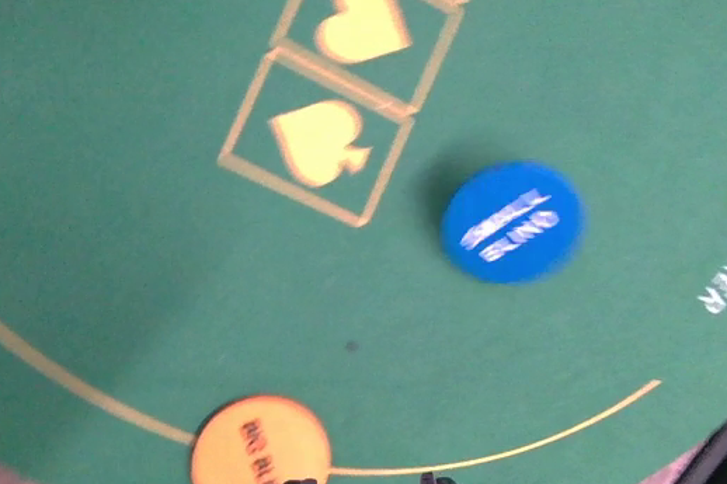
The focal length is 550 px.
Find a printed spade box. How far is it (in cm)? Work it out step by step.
Position in the image: (322, 143)
Edges: (243, 102), (391, 171)
Span in the image = √((391 − 243)² + (171 − 102)²) = 163 px
Actual span ≈ 5.8 cm
Depth = focal length × actual span ÷ span in the image = 550 × 5.8 ÷ 163 = 19.6 cm
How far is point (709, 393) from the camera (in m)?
0.237
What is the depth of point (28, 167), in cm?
18.1
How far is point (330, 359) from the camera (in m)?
0.205
